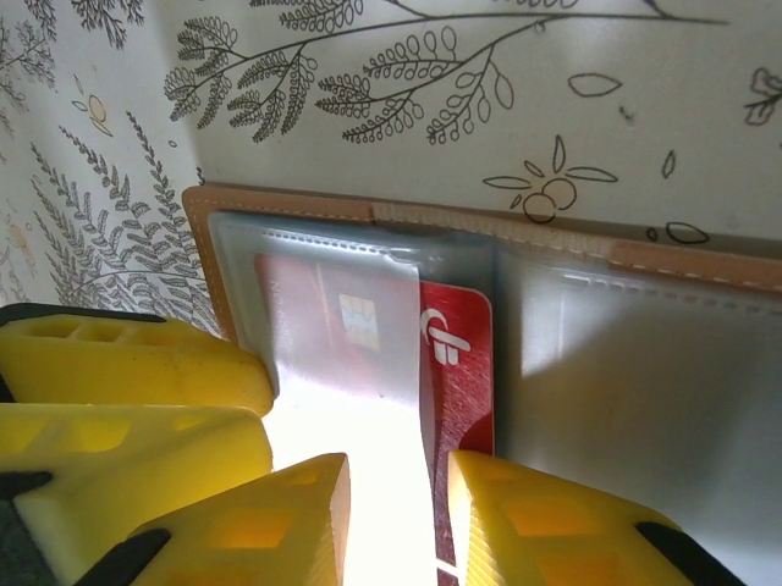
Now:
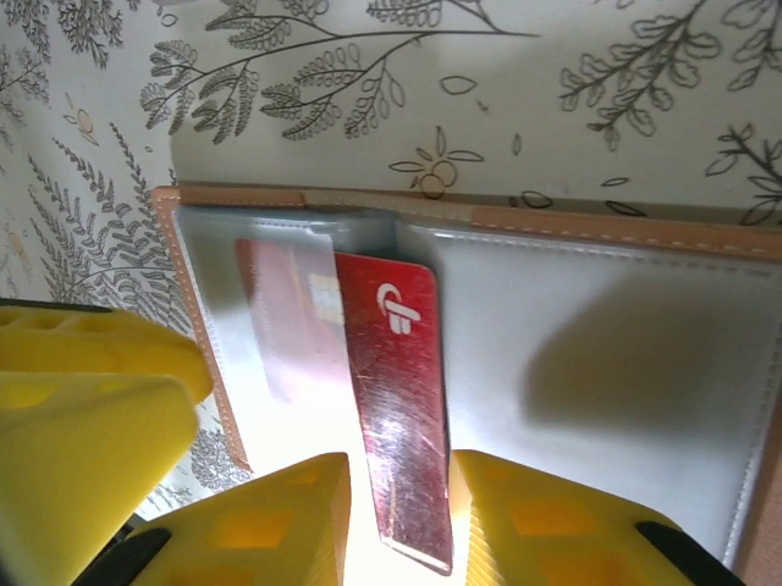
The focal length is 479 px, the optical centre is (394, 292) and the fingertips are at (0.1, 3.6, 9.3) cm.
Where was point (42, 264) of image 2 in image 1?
[47, 260]
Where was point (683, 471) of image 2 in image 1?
out of view
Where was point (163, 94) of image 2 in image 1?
[192, 81]
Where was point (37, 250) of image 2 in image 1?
[41, 245]
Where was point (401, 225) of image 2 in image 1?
[504, 255]
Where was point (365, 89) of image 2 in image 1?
[460, 85]
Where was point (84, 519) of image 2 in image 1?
out of view
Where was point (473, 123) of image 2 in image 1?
[609, 134]
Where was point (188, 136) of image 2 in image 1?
[222, 131]
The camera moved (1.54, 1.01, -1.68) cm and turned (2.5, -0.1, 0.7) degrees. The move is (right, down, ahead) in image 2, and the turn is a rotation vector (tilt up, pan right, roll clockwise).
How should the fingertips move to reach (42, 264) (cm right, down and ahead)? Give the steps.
Match in image 1: (47, 260)
Lens distortion: small
With the camera's turn undone = (47, 260) rotated by (-2.5, 0.1, -0.7) degrees = (49, 285)
Disparity in y = 285 - 264 = 21 px
Pixels from centre = 285 - 292 = -7 px
Depth = (focal length * move down - pixels from centre * move ahead) / disparity = (479 * 1.01 - (-7) * (-1.68)) / 21 = (483.79 - 11.76) / 21 = 472.03 / 21 = 22.5 cm
Right of the camera: about -16.8 cm
Down from the camera: about -1.3 cm
From the fingertips = (right, down, depth) - fingertips = (-16.8, -1.3, 22.5) - (0.1, 3.6, 9.3) = (-16.9, -4.9, 13.2) cm
Between the fingers? no
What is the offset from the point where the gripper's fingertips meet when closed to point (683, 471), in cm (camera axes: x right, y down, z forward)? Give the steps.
Match in image 1: out of view, so can't triangulate
Estimated depth: about 8.0 cm
Right of the camera = (x - centre x) * depth / focal length = (683 - 394) * 8.0 / 479 = 4.8 cm
Down from the camera = (y - centre y) * depth / focal length = (471 - 292) * 8.0 / 479 = 3.0 cm
From the fingertips = (right, down, depth) - fingertips = (4.8, 3.0, 8.0) - (0.1, 3.6, 9.3) = (4.7, -0.6, -1.3) cm
Between the fingers? maybe
